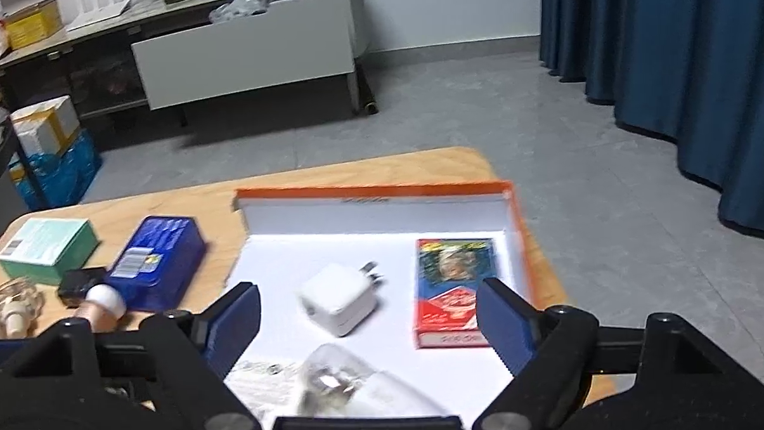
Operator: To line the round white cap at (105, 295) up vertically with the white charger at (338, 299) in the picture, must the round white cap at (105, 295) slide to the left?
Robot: No.
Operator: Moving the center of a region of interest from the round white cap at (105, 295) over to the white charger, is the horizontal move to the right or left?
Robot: Right.
